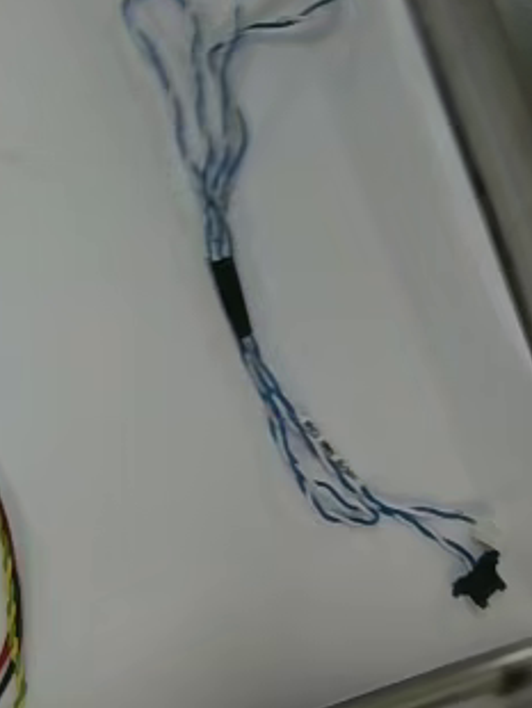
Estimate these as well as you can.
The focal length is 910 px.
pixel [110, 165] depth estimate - 21.9 centimetres.
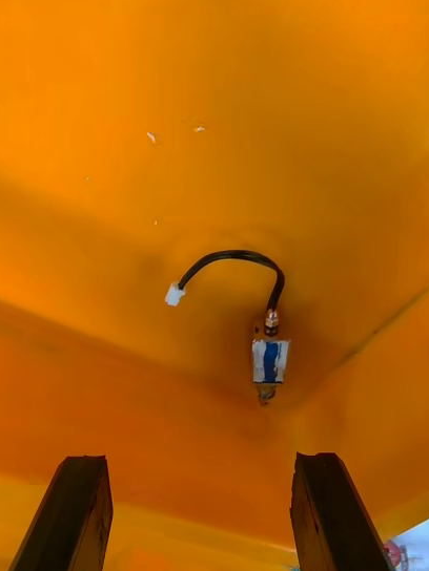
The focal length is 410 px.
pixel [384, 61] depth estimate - 11.9 centimetres.
